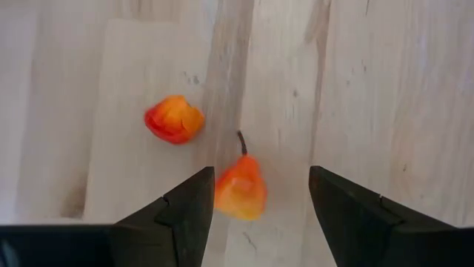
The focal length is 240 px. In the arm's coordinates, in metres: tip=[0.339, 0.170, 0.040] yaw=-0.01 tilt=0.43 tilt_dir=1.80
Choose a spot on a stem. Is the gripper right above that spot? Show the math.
Stem: pixel (239, 133)
Spot straight below the gripper: (261, 170)
Offset right in the picture ≈ -0.013 m
Offset up in the picture ≈ 0.022 m
Picture right, in the arm's axes = (cos(yaw), sin(yaw)) = (cos(-0.01), sin(-0.01)) = (1.000, -0.010)
Picture up, in the arm's axes = (-sin(yaw), cos(yaw)) = (0.010, 1.000)
Move = offset right · picture right + offset up · picture up = -0.013 · (1.000, -0.010) + 0.022 · (0.010, 1.000) = (-0.013, 0.022) m
New position = tip + move = (0.339, 0.170) + (-0.013, 0.022) = (0.326, 0.192) m
Distance to move = √((-0.013)² + 0.022²) = 0.026 m
Lined up (within 0.02 m)? 0.026 ≥ 0.02, so no
